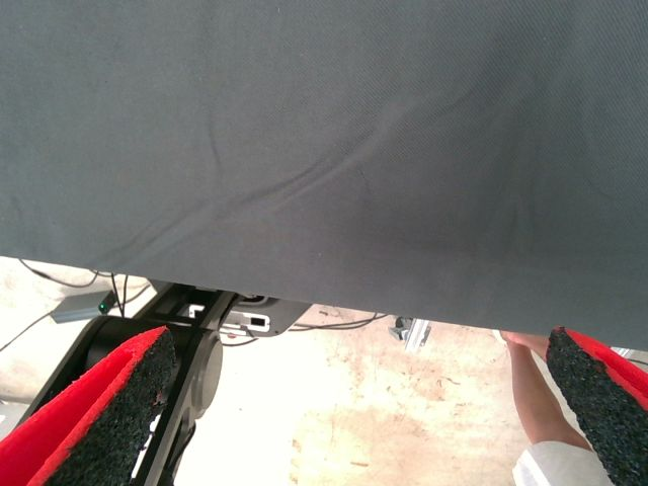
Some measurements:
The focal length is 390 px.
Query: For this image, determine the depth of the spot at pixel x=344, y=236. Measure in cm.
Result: 22.9
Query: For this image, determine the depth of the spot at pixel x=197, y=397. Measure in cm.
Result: 29.9
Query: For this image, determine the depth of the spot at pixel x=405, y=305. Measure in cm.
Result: 25.4
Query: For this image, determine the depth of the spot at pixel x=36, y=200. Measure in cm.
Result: 22.4
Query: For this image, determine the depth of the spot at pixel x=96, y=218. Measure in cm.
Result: 22.9
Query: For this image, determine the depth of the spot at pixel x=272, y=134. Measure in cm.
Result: 19.8
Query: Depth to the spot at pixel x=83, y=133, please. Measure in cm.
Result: 20.2
